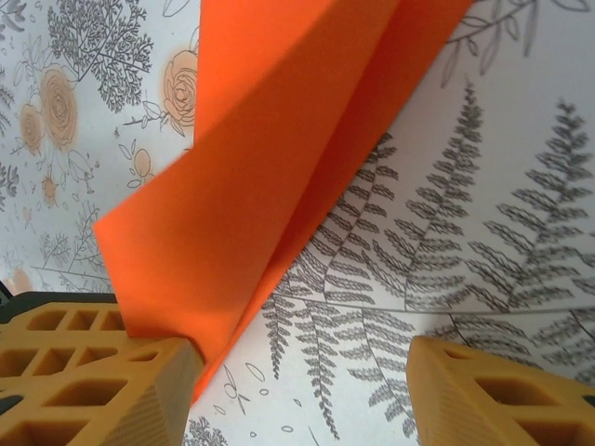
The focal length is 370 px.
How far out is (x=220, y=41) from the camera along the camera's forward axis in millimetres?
110

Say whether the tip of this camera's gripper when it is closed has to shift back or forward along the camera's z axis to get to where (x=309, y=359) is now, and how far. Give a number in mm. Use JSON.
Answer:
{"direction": "forward", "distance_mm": 29}

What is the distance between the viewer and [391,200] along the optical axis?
0.310 feet

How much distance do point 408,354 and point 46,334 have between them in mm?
114

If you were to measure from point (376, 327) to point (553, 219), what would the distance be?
0.172ft

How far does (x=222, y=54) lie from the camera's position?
0.111 metres

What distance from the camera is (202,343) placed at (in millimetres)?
118

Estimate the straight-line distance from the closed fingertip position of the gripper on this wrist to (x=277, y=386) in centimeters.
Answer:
4.9

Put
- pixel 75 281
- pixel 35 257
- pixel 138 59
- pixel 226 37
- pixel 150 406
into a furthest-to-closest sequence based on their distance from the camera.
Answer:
pixel 35 257 > pixel 75 281 > pixel 138 59 > pixel 226 37 > pixel 150 406

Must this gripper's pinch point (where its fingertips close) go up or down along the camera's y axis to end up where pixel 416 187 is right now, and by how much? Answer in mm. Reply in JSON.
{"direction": "up", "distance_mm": 43}

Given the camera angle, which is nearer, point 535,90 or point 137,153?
point 535,90

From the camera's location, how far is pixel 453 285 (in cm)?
8.9

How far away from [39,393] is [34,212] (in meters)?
0.218

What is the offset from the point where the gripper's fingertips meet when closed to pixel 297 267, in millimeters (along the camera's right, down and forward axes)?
(-1, -20, 24)

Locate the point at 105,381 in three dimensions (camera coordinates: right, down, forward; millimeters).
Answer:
(-38, 31, 72)

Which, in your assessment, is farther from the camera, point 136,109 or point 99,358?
point 136,109

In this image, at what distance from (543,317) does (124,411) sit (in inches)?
3.36

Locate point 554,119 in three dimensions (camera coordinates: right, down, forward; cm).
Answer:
(5.0, -2.0, 7.2)

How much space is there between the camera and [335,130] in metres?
0.092

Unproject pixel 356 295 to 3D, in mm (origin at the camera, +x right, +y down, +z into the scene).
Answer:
(17, 21, 107)

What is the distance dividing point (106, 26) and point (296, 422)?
0.176 metres

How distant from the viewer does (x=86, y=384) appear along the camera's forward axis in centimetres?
7.1

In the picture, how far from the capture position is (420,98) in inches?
3.36

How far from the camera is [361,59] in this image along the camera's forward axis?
77 mm

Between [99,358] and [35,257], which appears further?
[35,257]

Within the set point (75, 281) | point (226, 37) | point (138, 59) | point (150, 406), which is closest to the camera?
point (150, 406)

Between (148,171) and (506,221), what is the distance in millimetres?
134
